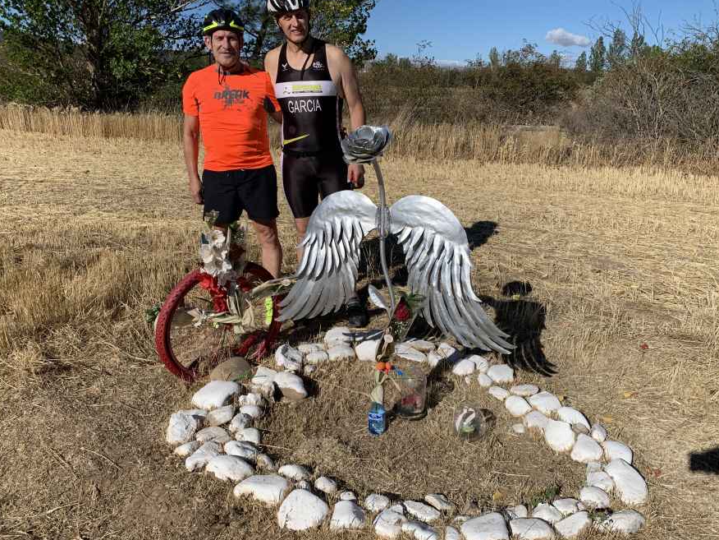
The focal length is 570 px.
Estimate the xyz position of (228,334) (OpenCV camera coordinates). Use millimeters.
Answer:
(-895, 444, 3927)

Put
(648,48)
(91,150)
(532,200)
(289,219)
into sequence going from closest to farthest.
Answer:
(289,219) → (532,200) → (91,150) → (648,48)

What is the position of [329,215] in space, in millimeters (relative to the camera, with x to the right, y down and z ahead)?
(-159, -289, 3044)

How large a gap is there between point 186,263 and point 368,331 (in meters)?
2.08

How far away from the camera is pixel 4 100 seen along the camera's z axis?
19250 mm

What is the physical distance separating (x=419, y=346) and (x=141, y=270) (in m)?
2.41

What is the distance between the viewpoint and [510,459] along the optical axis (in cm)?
292

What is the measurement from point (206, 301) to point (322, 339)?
2.72 feet

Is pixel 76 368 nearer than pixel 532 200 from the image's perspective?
Yes

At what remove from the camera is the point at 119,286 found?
438 cm

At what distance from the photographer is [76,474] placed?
8.84 feet

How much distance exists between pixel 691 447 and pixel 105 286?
394cm

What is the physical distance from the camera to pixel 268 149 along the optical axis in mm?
3694

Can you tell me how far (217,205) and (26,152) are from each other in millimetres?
9344

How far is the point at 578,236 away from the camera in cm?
655

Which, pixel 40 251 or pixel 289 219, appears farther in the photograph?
pixel 289 219

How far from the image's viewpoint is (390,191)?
28.5ft

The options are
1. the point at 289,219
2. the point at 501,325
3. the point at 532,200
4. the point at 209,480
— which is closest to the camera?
the point at 209,480

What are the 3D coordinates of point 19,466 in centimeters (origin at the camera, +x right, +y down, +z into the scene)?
(-161, 93, 274)

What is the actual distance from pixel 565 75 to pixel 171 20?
16.0 metres

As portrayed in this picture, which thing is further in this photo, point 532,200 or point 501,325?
point 532,200

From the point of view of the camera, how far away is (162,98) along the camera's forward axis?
2002cm

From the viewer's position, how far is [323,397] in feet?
11.0
